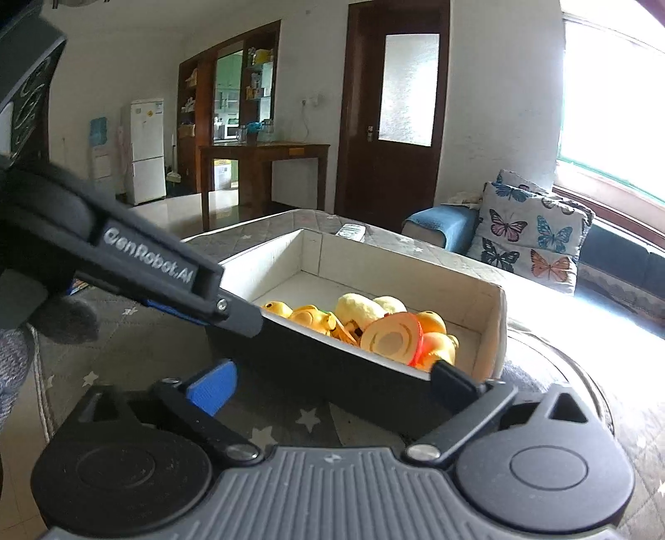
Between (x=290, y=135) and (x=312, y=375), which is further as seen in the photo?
(x=290, y=135)

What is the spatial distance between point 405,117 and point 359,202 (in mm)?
850

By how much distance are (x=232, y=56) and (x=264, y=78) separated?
1078 millimetres

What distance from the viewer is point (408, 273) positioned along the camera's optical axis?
373 millimetres

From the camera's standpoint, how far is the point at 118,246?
71 mm

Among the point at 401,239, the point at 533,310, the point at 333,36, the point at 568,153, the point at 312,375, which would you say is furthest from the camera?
the point at 333,36

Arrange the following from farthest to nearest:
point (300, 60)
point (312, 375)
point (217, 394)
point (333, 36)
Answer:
point (300, 60)
point (333, 36)
point (312, 375)
point (217, 394)

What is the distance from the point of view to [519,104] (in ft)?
4.592

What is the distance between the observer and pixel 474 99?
1.561 meters

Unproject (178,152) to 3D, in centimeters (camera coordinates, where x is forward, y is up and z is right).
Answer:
(391.4, 202.8, -229.4)

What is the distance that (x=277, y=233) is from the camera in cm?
62.7

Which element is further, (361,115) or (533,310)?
(361,115)

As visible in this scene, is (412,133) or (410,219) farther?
(412,133)

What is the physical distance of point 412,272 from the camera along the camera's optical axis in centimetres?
37.1

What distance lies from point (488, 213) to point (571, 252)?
0.506m

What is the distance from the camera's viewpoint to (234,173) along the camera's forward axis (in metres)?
3.773

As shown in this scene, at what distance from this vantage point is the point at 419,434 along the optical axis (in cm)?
21.6

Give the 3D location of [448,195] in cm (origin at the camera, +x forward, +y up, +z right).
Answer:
(192.0, 61.8, 79.0)

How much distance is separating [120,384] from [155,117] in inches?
170.84

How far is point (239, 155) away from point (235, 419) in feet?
7.398

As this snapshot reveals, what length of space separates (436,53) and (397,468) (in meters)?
2.673

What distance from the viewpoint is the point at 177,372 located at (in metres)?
0.268

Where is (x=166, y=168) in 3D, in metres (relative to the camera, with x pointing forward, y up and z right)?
(3.865, 1.760, -2.441)
